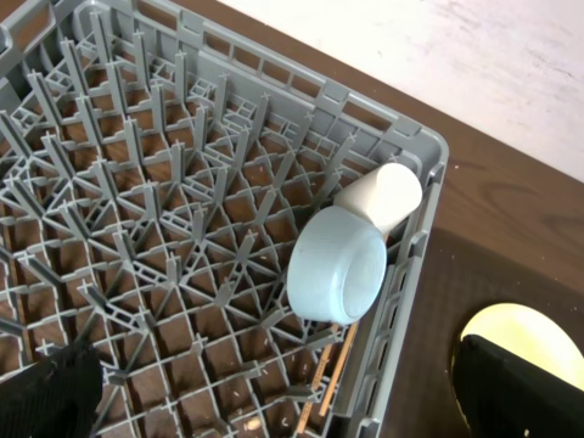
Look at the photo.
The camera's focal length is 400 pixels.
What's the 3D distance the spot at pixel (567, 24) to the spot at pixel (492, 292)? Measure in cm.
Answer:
33.2 cm
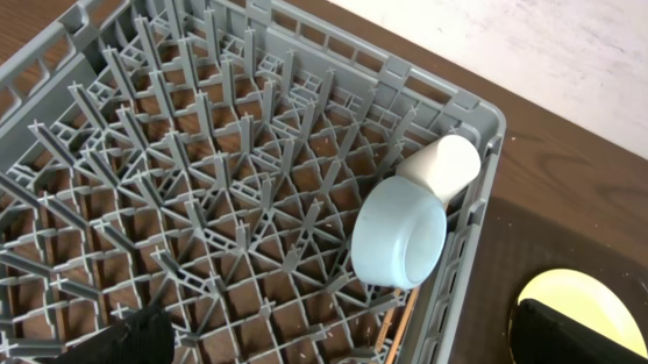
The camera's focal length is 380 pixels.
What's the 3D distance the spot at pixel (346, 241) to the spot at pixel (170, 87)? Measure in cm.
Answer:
29.9 cm
